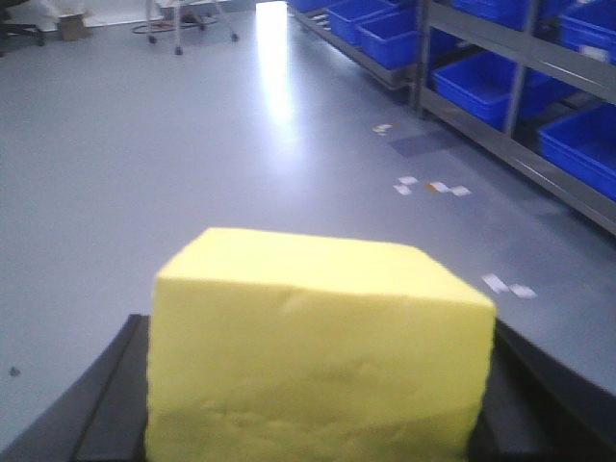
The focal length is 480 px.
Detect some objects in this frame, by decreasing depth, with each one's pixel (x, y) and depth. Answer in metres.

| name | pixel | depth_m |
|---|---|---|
| blue plastic bin | [390, 39] | 2.406 |
| blue plastic bin | [480, 84] | 2.300 |
| blue plastic bin | [582, 143] | 1.810 |
| gray metal shelf | [597, 78] | 1.488 |
| blue plastic bin | [589, 28] | 1.486 |

